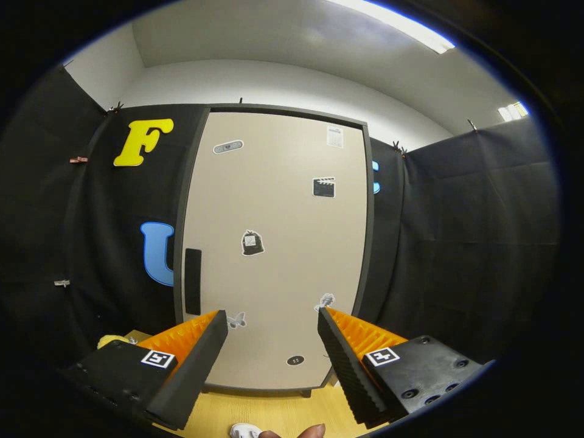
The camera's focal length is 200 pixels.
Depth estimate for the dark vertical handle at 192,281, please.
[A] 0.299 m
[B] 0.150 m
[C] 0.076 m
[A]
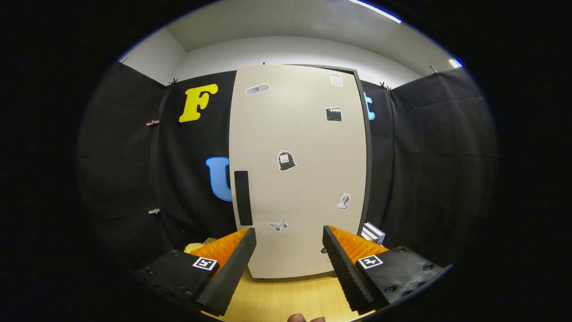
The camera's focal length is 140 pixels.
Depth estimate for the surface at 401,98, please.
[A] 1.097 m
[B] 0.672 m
[B]
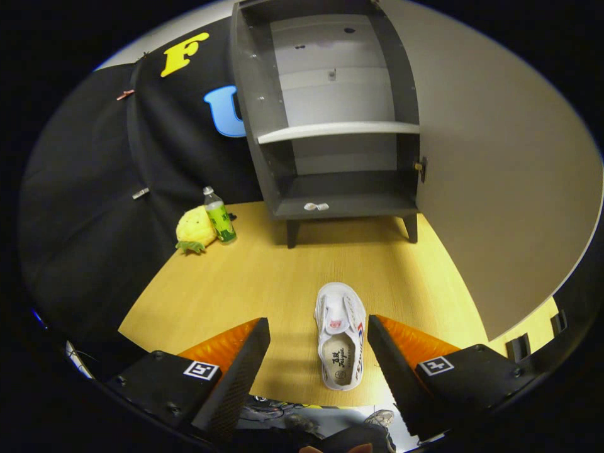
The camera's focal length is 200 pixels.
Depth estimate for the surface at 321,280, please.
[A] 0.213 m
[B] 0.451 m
[B]
